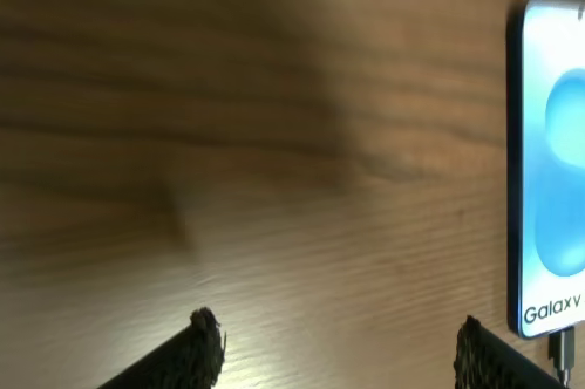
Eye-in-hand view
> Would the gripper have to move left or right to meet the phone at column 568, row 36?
right
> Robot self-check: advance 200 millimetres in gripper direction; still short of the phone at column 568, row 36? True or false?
false
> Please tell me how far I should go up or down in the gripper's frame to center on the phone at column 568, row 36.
up: 68 millimetres
